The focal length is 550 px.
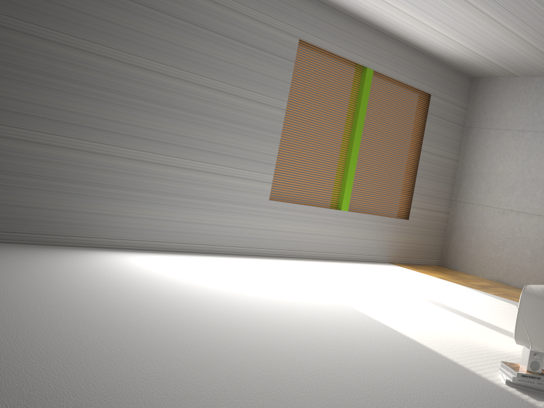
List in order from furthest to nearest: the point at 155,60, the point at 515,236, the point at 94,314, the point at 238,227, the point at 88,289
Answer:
1. the point at 515,236
2. the point at 238,227
3. the point at 155,60
4. the point at 88,289
5. the point at 94,314

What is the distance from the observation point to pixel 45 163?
15.6ft

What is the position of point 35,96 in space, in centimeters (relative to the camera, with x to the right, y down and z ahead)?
(-198, -90, 461)

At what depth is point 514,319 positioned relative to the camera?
546 cm

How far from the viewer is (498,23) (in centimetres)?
607

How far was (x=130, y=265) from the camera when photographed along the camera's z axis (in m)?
4.73

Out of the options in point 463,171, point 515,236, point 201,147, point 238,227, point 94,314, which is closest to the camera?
point 94,314

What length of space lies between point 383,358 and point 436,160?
5684mm

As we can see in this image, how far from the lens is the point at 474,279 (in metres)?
8.05

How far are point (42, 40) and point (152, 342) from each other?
294 cm

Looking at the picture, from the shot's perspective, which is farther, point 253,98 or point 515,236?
point 515,236

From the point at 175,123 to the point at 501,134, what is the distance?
5401mm

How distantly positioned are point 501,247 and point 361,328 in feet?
16.6

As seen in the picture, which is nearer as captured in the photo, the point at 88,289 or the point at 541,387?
the point at 541,387

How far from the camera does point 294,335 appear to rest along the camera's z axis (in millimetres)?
3552

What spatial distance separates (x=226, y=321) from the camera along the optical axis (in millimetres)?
3593

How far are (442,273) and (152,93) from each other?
500cm

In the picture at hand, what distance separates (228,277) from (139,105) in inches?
72.0

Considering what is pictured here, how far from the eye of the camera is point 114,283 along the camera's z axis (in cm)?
401

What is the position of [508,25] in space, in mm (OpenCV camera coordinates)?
(2710, -2040, 6092)

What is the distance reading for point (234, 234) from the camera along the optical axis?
6196mm

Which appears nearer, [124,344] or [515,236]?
[124,344]

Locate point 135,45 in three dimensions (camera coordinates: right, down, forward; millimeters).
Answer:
(-1278, -1480, 5077)
